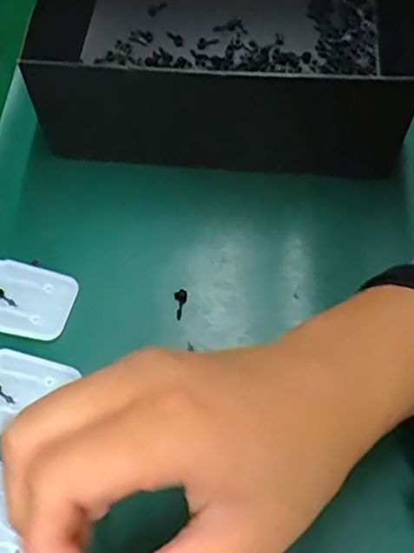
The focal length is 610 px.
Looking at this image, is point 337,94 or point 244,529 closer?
point 244,529

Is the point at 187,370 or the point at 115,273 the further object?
the point at 115,273

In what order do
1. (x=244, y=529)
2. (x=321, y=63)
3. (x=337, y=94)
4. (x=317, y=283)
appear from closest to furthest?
(x=244, y=529) → (x=337, y=94) → (x=317, y=283) → (x=321, y=63)

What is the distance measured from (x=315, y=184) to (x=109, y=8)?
0.242 m

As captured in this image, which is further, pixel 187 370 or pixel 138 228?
pixel 138 228

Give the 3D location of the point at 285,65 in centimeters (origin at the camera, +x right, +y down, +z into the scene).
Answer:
(6.0, -16.1, 45.9)

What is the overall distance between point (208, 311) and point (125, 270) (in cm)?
5.8

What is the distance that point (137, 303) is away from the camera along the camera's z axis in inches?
14.31

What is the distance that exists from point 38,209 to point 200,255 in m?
0.110

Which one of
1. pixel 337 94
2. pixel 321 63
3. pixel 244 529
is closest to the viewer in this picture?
pixel 244 529

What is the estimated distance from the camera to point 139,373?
211mm

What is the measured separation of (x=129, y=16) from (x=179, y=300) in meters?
0.266

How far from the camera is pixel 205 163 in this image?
401 millimetres

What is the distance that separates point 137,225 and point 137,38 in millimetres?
180

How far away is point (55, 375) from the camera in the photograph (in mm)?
336

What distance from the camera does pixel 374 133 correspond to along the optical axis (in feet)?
1.199

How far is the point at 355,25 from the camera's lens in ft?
1.571

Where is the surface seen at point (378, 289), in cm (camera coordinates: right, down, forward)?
(7.8, 0.6, 28.2)

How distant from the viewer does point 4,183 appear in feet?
1.299

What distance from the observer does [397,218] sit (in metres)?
0.407

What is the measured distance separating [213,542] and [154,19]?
41.1cm

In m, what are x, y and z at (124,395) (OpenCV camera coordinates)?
(-0.028, 0.039, 0.204)

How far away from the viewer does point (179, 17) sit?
1.577 feet
